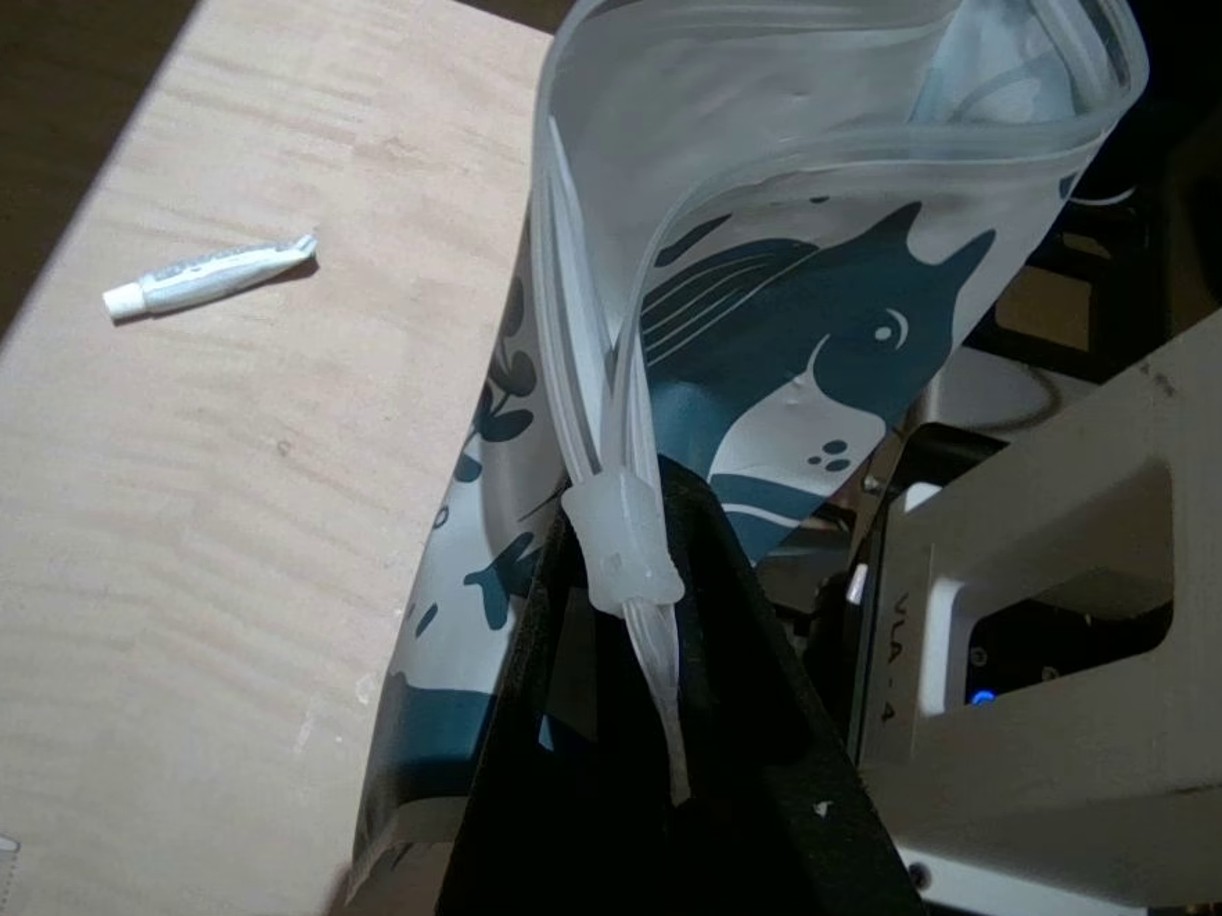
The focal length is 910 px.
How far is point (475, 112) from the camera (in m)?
0.361
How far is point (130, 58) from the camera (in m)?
0.339
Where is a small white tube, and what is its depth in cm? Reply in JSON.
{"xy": [209, 277], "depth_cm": 30.3}
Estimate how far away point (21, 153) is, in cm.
31.7
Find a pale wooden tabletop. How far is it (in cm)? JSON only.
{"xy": [126, 553], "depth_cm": 27.9}
